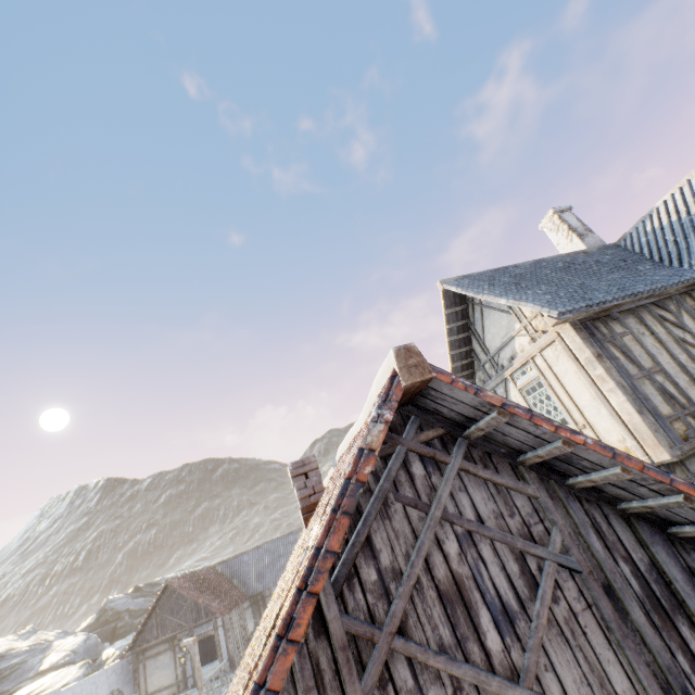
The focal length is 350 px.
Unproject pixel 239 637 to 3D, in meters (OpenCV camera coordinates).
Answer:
(-7.00, 18.81, 22.50)

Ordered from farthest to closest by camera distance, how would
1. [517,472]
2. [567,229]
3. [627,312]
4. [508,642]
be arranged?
[567,229] > [627,312] > [517,472] > [508,642]

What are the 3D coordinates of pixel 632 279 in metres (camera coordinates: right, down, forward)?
(7.00, -1.67, 8.54)

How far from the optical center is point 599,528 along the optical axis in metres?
2.95

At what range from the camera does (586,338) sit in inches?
287

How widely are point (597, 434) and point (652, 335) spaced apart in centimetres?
249

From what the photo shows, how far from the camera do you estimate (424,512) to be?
2.80 m

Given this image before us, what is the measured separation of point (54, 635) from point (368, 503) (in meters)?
44.4

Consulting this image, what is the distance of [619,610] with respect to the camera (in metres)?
2.66

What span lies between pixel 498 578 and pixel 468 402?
4.41 ft

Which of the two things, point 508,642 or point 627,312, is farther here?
point 627,312

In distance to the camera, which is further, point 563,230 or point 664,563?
point 563,230

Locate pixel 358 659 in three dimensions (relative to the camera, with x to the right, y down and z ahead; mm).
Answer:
(75, 2065, 2299)

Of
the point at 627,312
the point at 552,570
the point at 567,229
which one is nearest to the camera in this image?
the point at 552,570

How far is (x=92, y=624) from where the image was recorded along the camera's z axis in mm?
35281

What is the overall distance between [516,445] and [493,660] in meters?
1.51

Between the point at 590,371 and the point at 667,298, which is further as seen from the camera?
the point at 667,298

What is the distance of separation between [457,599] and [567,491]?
53.0 inches

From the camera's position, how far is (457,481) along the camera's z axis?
297 centimetres

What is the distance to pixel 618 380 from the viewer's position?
6.86 metres

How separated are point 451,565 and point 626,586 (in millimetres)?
1401

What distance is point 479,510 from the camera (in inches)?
113

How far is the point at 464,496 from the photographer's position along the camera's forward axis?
2.91 metres
